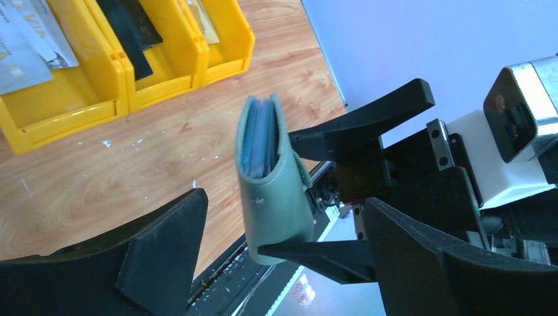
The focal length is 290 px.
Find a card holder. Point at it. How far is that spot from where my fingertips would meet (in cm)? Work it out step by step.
Where the fingertips would meet: pixel (282, 196), depth ≈ 14.9 cm
Card holder: pixel (276, 205), depth ≈ 16.1 cm
Ahead = object depth − fingertip depth = 16.1 − 14.9 = 1.2 cm
Right of the fingertips ≈ -0.4 cm
Down from the fingertips ≈ 0.7 cm
Straight-line distance = √(ahead² + right² + down²) = √(1.2² + (-0.4)² + 0.7²) = 1.4 cm
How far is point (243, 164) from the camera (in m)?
0.152
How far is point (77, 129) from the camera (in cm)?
31.3
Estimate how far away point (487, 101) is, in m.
0.168
